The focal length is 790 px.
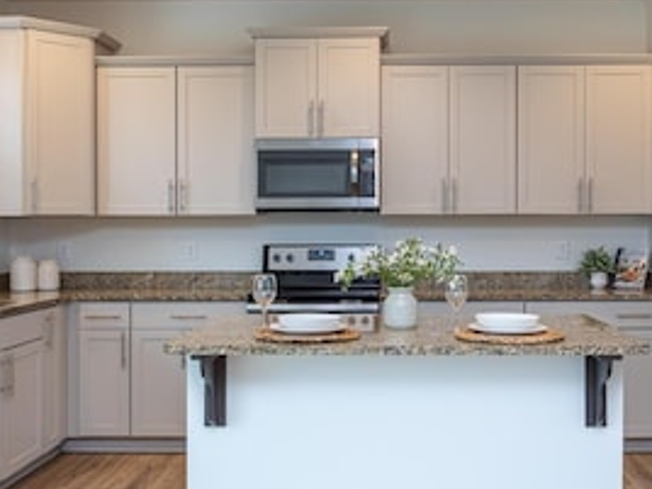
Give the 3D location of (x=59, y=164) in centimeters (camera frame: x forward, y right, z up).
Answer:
(467, -148, 46)

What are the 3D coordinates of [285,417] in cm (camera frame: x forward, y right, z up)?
(277, -13, -60)

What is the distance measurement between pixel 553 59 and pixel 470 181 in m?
0.86

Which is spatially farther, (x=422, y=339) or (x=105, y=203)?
(x=105, y=203)

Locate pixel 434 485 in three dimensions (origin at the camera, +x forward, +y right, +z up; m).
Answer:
(2.70, 0.38, -0.83)

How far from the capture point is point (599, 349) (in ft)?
7.75

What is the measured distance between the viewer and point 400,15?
4.88 meters

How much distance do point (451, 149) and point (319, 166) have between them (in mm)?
778

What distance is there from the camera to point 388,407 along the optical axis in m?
2.72

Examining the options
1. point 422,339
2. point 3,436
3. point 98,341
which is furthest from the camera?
point 98,341

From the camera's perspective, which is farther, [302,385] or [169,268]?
[169,268]

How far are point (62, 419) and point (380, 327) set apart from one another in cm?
250

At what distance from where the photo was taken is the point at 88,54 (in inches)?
187

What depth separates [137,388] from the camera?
460cm

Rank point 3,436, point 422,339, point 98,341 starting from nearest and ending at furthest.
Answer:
point 422,339, point 3,436, point 98,341

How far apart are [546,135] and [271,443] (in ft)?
8.68

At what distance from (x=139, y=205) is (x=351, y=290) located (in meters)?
1.35

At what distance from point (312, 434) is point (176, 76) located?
9.06 feet

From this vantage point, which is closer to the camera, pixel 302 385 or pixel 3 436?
pixel 302 385

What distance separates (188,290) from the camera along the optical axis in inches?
192

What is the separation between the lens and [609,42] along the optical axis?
186 inches

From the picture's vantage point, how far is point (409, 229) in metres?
4.95

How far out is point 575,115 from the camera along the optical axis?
4.49m
